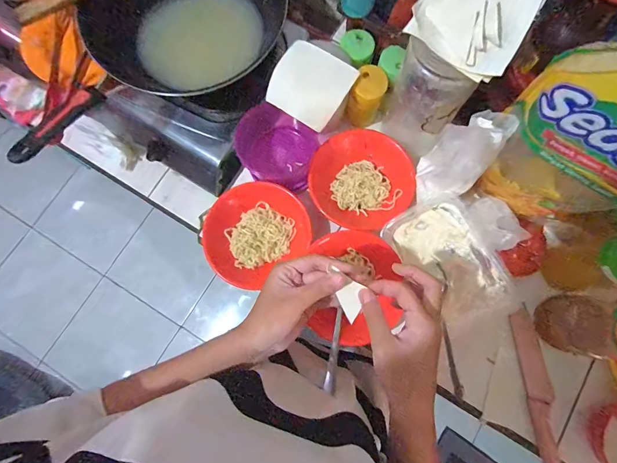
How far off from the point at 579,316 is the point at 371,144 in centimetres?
36.2

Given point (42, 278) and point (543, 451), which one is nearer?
point (543, 451)

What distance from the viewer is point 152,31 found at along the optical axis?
0.620 metres

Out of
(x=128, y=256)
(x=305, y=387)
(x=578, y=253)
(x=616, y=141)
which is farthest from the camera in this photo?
(x=128, y=256)

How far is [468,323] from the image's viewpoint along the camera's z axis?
1.456 feet

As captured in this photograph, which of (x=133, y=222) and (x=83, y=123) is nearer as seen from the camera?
(x=83, y=123)

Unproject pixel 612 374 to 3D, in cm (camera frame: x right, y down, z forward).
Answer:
(40.7, 19.1, 42.5)

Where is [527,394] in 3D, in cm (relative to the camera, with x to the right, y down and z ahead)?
(29.9, 22.2, 43.5)

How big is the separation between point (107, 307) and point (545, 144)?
1614 mm

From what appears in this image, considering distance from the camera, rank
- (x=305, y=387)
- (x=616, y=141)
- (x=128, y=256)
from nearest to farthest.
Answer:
(x=616, y=141) < (x=305, y=387) < (x=128, y=256)

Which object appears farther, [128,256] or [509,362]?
[128,256]

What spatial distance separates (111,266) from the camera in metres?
1.411

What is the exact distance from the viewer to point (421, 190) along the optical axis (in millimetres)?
443

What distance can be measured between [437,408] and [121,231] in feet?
5.019

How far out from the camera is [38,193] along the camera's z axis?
1.487m

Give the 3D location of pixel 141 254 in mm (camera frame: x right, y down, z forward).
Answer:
(-715, 99, 1417)

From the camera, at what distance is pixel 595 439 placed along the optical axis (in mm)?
407

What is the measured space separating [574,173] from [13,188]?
196.3cm

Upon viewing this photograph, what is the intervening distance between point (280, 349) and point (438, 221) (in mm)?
282

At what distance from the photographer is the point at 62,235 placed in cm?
151.4

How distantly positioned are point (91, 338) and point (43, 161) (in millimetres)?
774

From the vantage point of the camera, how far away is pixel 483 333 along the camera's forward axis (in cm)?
44.5

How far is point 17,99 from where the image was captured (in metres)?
0.759
